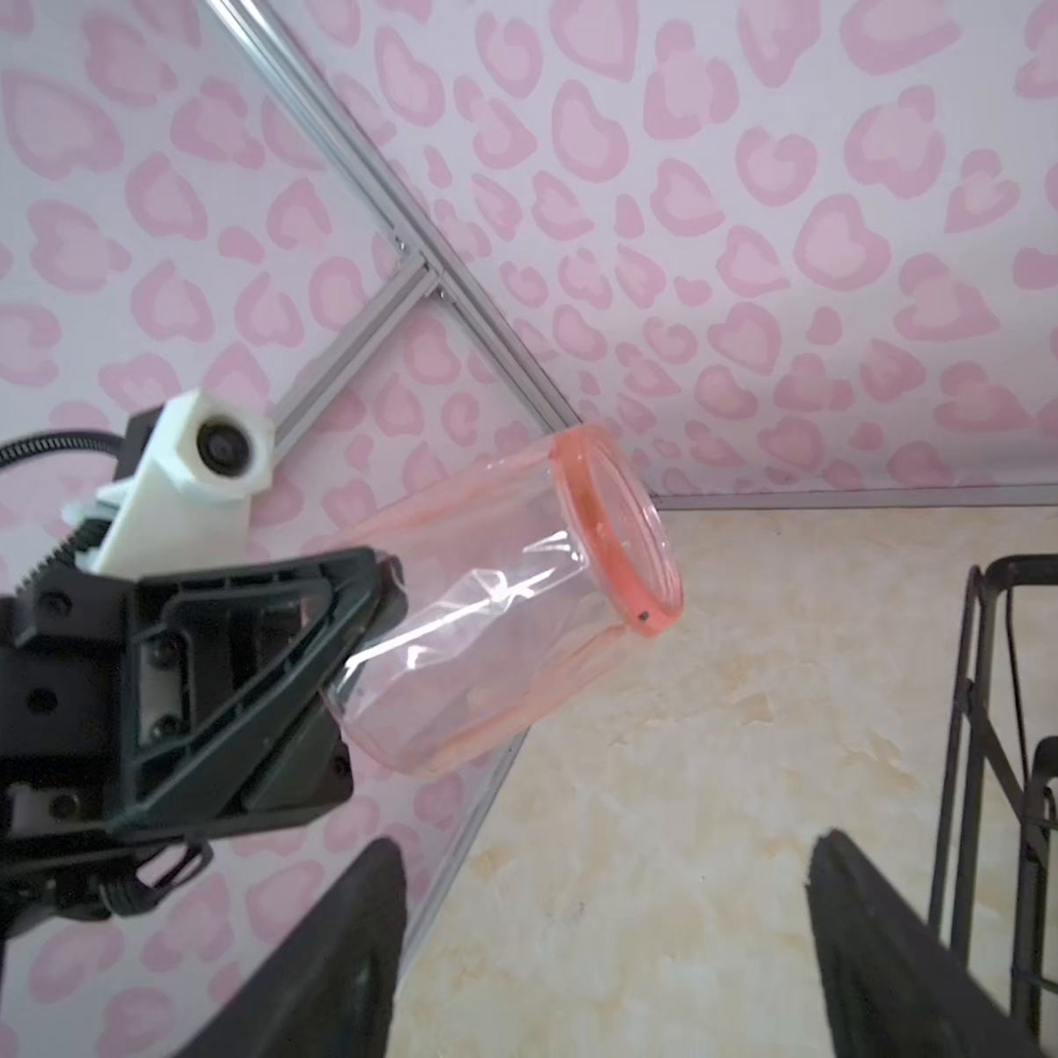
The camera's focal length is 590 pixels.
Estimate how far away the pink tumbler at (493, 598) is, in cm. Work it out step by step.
Real size ~ 10.0 cm
Opposite edges: (329, 687), (655, 511)
Size in the image = sqrt((655 - 329)**2 + (687 - 511)**2) = 370 px
Depth = focal length * real size / size in the image = 590 * 10.0 / 370 = 15.9 cm
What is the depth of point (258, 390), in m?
0.561
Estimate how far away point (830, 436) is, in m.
0.608
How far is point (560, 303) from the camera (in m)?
0.646
